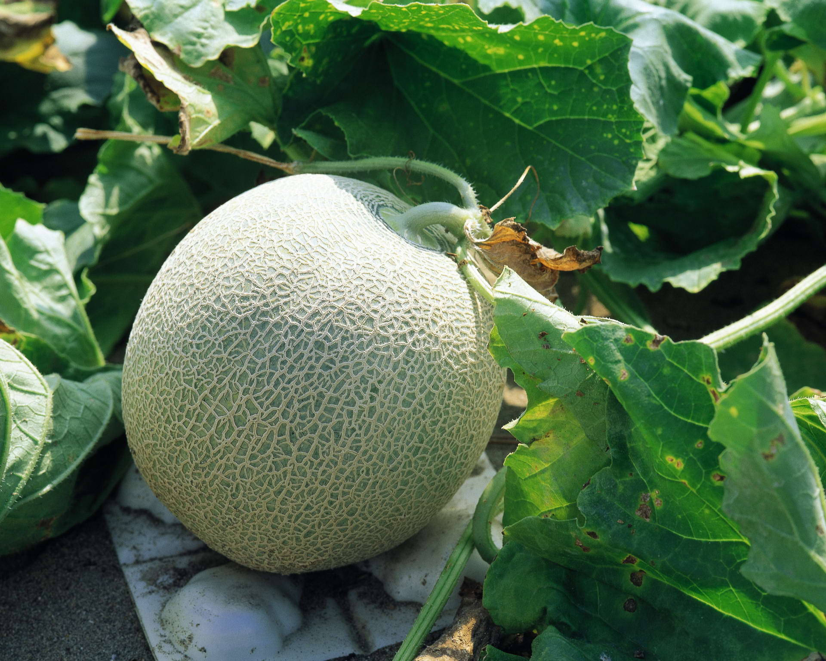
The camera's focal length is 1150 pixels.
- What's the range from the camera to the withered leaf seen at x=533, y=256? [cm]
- approximately 44.1 centimeters
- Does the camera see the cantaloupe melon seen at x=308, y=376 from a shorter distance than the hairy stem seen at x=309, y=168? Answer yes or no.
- yes
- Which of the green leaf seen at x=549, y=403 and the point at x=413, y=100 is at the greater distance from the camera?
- the point at x=413, y=100
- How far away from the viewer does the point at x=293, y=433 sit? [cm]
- approximately 39.3 centimeters
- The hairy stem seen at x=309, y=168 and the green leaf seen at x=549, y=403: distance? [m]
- approximately 0.154 meters
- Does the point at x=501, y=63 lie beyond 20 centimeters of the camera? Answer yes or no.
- yes
